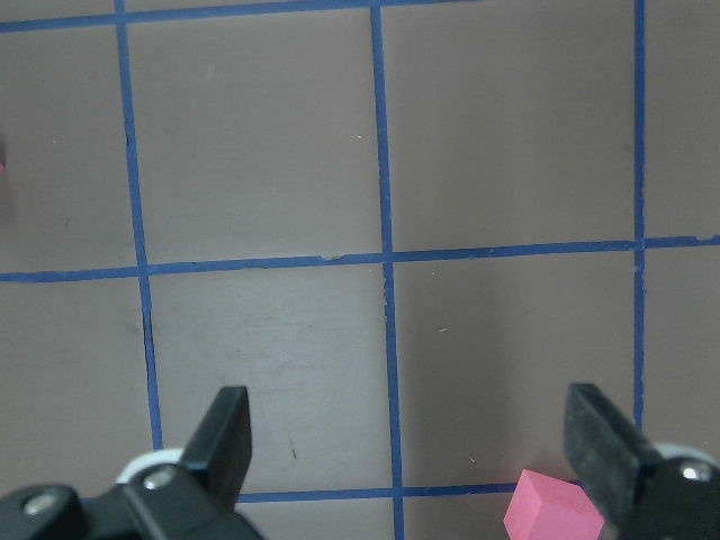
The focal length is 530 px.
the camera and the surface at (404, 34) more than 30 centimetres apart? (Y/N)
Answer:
Y
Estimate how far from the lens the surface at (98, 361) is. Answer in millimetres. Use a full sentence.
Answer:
The distance between the lens and the surface at (98, 361) is 516 millimetres.
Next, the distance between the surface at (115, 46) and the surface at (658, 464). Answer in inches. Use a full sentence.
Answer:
The direct distance between the surface at (115, 46) and the surface at (658, 464) works out to 21.2 inches.
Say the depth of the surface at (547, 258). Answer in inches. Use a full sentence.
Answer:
Seen from the camera, the surface at (547, 258) lies at a depth of 19.6 inches.
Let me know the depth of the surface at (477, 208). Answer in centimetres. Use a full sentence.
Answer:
The camera sees the surface at (477, 208) at a depth of 49.4 centimetres.
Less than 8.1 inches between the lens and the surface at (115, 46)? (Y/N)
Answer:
N
